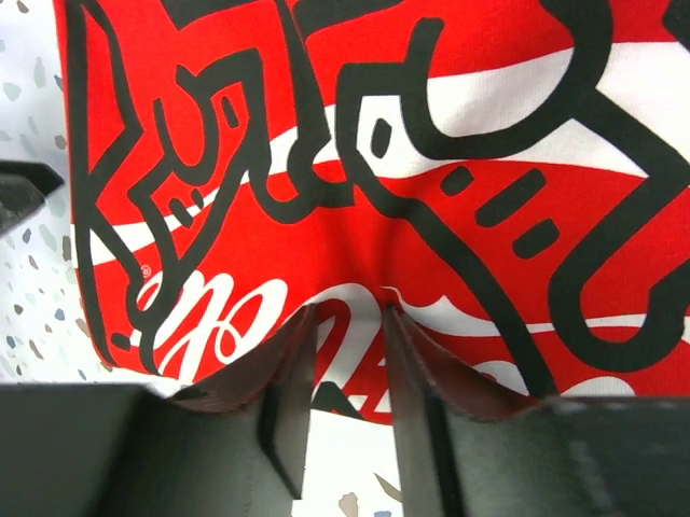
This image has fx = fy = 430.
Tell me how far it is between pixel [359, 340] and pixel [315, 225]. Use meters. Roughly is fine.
0.04 m
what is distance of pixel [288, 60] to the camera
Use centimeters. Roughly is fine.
13 cm
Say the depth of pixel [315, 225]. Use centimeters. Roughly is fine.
14 cm
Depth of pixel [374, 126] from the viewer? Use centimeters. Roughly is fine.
12 cm
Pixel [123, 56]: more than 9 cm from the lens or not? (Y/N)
Y
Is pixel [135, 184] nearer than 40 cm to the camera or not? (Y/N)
Y
